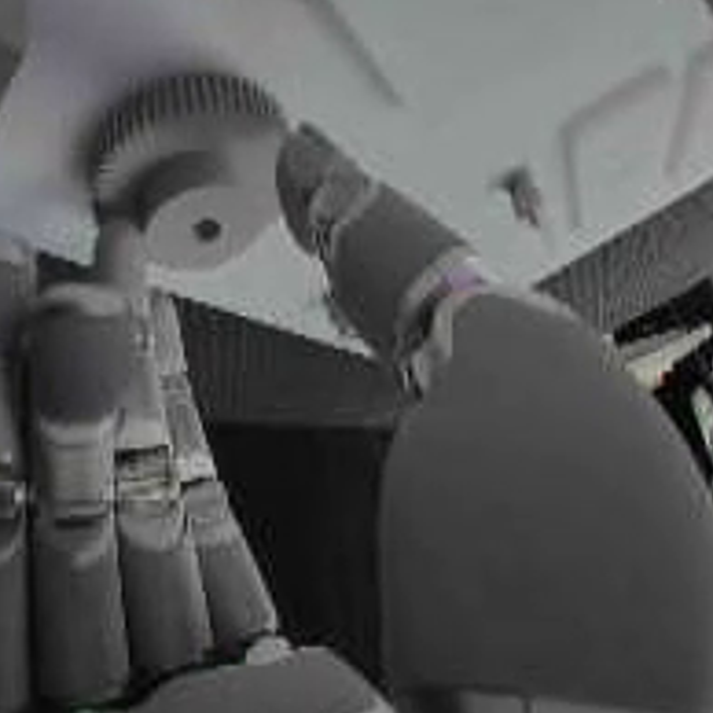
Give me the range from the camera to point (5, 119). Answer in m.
about 0.095 m
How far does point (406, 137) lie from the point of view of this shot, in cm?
about 16.5 cm
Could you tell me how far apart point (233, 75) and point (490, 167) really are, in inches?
about 4.8 in
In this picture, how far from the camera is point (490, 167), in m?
about 0.200 m
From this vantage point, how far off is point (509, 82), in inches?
about 6.0 in
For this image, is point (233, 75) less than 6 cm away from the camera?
nope
